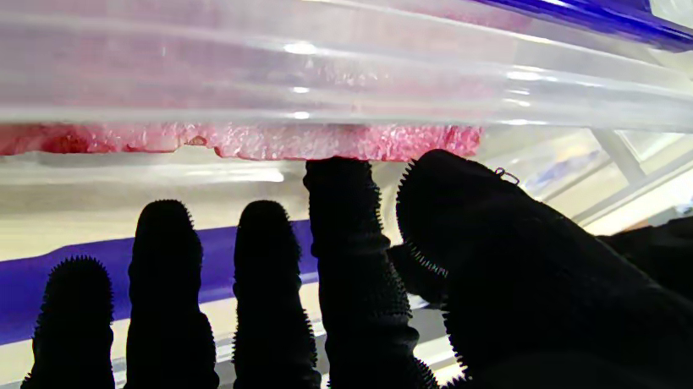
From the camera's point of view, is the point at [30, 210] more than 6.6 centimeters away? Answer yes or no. Yes.
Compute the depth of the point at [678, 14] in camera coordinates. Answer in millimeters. Approx. 207 millimeters.
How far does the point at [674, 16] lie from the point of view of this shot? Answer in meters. Approx. 0.207 meters.
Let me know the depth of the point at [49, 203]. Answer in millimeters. Approx. 158 millimeters.
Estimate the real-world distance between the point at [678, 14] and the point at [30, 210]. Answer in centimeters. Approx. 27.3 centimeters.
